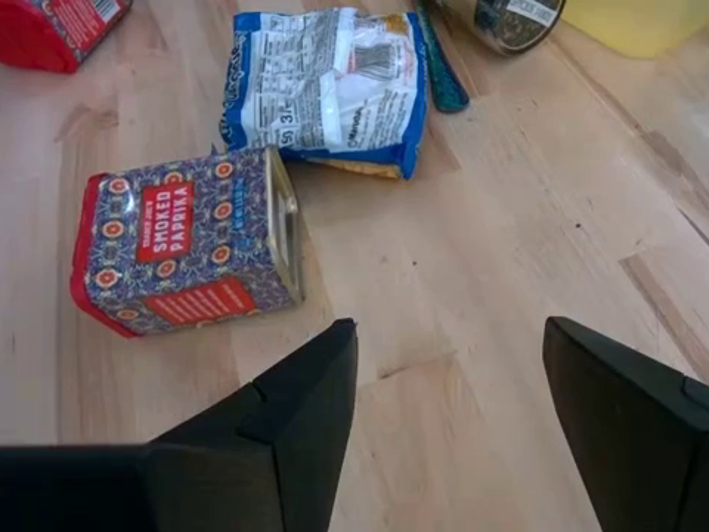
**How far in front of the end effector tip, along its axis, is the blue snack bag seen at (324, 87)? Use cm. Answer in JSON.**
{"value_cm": 16.0}

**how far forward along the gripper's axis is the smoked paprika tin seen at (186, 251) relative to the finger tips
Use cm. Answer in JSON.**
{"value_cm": 8.1}

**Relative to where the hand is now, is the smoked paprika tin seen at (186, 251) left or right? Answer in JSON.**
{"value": "left"}

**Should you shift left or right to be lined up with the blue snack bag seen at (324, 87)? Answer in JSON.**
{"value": "left"}

